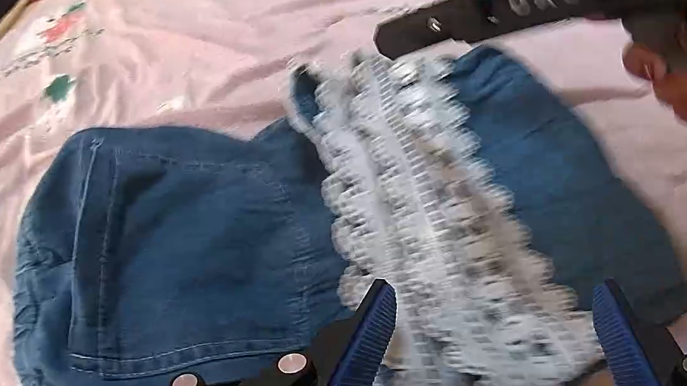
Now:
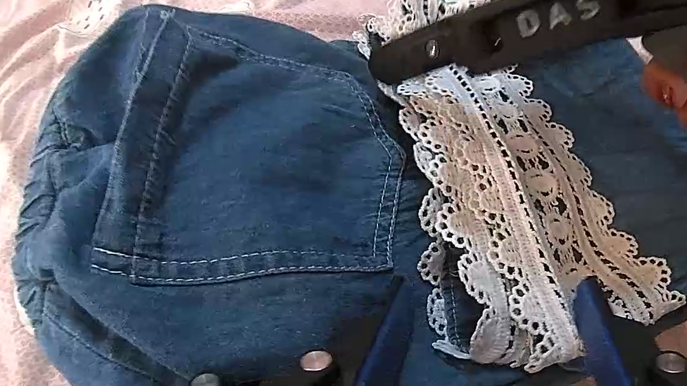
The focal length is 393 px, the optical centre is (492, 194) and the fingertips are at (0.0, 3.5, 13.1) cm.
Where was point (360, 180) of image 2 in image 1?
[275, 270]
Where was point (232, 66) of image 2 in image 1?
[159, 178]
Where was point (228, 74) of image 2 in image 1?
[157, 187]
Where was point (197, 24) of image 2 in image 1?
[126, 143]
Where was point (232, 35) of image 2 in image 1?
[158, 147]
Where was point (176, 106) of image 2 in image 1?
[114, 228]
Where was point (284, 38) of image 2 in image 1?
[204, 141]
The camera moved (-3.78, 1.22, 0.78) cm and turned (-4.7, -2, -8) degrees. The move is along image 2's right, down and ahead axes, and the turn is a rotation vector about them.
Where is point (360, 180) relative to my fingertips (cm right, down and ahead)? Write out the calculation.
Same point in image 1: (275, 270)
Lens distortion: too large to triangulate
Estimated depth: about 13.4 cm
Right of the camera: about -4.7 cm
Down from the camera: about -0.5 cm
Offset = (right, down, depth) - fingertips = (-4.7, -0.5, 13.4) - (0.0, 3.5, 13.1) = (-4.7, -4.0, 0.3) cm
Would closing now pinch that exact spot? no
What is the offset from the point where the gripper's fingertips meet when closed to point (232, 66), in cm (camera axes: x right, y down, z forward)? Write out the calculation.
Same point in image 1: (159, 178)
Lens distortion: too large to triangulate
Estimated depth: about 12.2 cm
Right of the camera: about -10.1 cm
Down from the camera: about -5.0 cm
Offset = (right, down, depth) - fingertips = (-10.1, -5.0, 12.2) - (0.0, 3.5, 13.1) = (-10.1, -8.5, -0.9) cm
Would closing now pinch that exact spot? no
